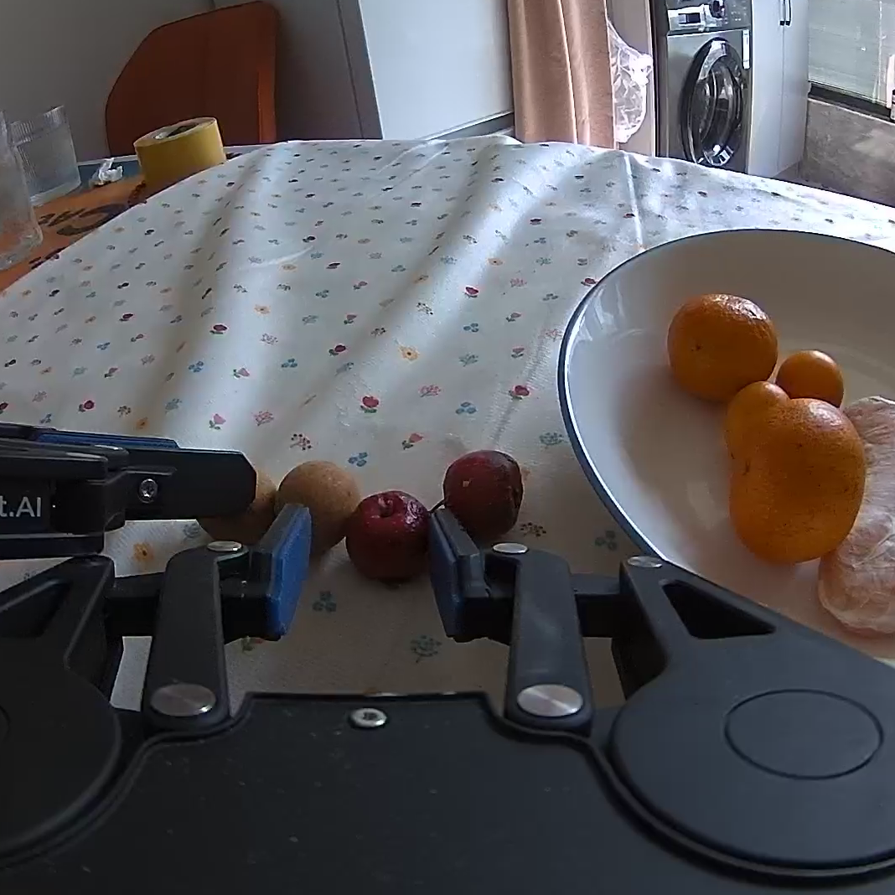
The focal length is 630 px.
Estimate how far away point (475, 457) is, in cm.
17.7
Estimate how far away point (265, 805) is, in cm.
4.3
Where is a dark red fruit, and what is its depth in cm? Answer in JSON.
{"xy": [389, 525], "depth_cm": 16.6}
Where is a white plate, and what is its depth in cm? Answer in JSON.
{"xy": [612, 355], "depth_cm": 19.5}
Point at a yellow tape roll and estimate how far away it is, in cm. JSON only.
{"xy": [174, 151], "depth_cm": 50.4}
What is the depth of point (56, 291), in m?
0.377
